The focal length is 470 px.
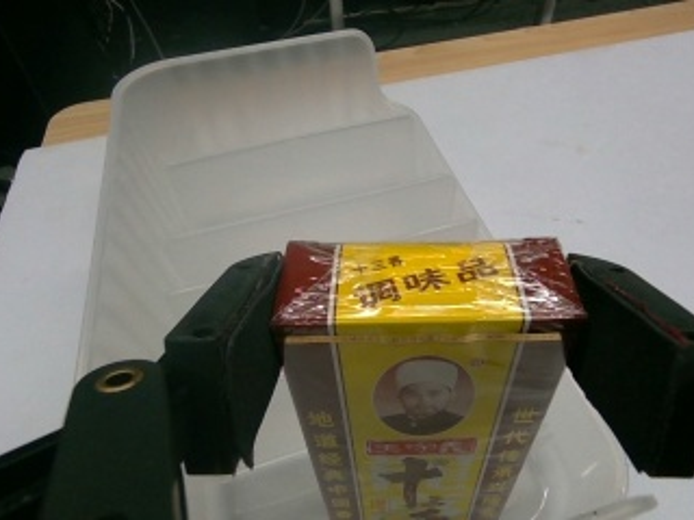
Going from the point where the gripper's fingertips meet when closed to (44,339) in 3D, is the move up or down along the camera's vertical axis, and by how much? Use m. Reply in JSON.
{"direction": "down", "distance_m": 0.032}

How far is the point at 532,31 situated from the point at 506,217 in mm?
286

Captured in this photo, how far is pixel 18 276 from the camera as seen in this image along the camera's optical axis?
10.84 inches

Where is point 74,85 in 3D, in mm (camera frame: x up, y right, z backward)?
(463, -718, -1294)

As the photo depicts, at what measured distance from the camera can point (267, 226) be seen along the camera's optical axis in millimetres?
252

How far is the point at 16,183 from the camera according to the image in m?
0.332

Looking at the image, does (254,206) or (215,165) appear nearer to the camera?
(215,165)

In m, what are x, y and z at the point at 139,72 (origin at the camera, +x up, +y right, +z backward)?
(0.088, -0.097, -0.228)

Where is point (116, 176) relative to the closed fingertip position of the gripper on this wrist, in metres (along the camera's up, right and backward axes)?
(0.040, -0.106, -0.074)

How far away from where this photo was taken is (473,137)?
1.060ft

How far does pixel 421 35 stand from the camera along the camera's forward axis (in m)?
1.660

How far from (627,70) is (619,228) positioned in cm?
18.7

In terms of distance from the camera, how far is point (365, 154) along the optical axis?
25.1 cm

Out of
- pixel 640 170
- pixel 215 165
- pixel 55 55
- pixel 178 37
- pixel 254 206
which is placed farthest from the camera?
pixel 178 37

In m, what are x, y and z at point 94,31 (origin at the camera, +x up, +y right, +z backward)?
(0.622, -0.683, -1.323)

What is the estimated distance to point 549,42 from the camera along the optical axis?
1.432ft

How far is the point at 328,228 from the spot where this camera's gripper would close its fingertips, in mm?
161

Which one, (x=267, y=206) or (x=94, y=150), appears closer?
(x=267, y=206)

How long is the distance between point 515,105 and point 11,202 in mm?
352

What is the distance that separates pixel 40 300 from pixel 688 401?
0.956ft

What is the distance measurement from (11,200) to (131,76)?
0.156m

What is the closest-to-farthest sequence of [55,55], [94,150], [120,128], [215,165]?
[120,128] < [215,165] < [94,150] < [55,55]

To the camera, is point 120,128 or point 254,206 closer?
point 120,128

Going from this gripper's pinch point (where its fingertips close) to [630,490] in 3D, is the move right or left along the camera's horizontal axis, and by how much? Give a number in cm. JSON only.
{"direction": "right", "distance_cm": 9.3}

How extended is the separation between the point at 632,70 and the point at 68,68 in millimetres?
1357

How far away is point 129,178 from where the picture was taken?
0.198 m

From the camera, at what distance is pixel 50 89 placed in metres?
1.269
